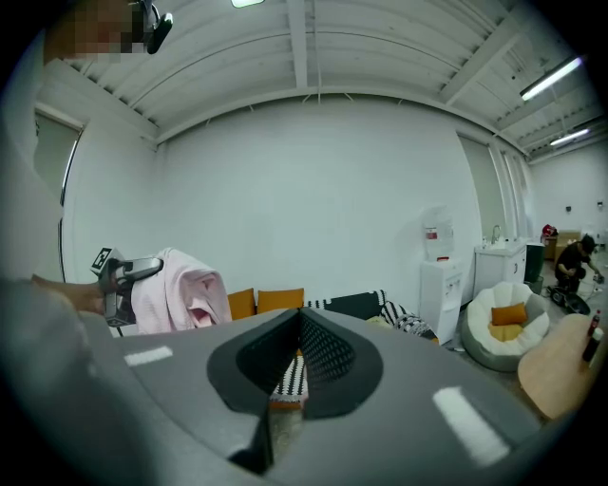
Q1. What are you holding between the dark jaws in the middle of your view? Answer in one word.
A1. Nothing

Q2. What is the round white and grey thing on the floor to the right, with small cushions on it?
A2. It looks like a soft, padded seat, similar to a beanbag chair.

Q3. How much distance separates the camera from the spot at [233, 245]? No need to be exact.
A3. 1.3 m.

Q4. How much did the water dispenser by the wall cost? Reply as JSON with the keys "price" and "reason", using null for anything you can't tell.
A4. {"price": null, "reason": "The photo doesn't show what the water dispenser cost."}

Q5. From this vantage point, how far off is the spot at [201, 165]? No need to be exact.
A5. 1.3 m.

Q6. Of the two, the cloth located at [180, 289] and the spot at [292, 148], which one is farther back?
A6. The spot at [292, 148].

Q7. What's the distance to the spot at [384, 197] from the camera position? No need to be exact.
A7. 1.2 m.

